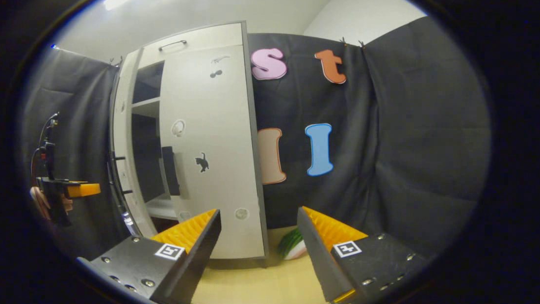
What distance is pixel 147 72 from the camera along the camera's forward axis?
41.0cm

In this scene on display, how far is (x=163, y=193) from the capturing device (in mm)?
648

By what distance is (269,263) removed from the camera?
1.691 feet

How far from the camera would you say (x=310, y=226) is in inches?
4.47

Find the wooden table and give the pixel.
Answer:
[257,279]

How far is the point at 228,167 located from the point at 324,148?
2.014ft

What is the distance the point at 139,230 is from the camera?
0.38 m

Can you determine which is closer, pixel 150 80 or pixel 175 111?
pixel 175 111

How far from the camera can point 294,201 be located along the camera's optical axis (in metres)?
0.86

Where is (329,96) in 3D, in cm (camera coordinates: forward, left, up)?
(81.3, -35.2, 35.7)

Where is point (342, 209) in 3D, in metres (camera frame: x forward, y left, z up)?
(0.895, -0.478, -0.431)

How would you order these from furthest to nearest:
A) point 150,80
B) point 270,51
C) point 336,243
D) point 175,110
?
point 270,51, point 150,80, point 175,110, point 336,243

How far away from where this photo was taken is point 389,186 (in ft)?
2.39

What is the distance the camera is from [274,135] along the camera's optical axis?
79.0cm

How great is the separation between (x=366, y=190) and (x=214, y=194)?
95.3 cm

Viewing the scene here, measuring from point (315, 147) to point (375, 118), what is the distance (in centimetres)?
47.8

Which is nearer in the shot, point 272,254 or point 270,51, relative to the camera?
point 272,254

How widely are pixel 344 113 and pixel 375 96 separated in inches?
12.02
